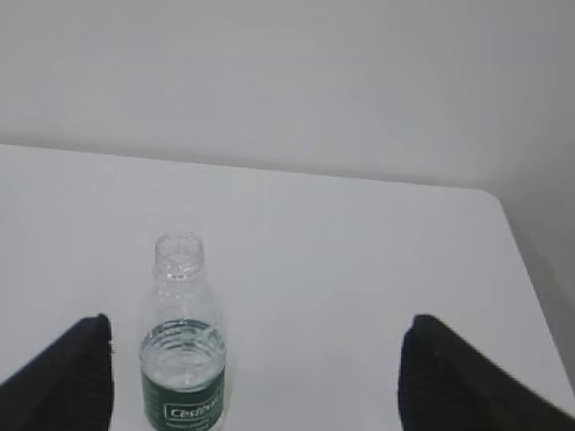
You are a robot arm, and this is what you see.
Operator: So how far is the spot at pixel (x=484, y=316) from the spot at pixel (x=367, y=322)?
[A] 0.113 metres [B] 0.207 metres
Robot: [A]
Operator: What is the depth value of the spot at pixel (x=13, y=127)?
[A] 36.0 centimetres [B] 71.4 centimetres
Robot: [B]
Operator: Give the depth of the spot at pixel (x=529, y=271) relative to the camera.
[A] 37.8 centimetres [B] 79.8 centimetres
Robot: [B]
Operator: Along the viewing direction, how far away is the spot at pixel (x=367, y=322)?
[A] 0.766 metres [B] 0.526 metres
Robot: [B]
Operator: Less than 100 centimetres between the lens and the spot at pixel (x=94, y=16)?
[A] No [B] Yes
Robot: [B]
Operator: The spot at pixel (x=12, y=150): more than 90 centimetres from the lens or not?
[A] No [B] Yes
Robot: [A]
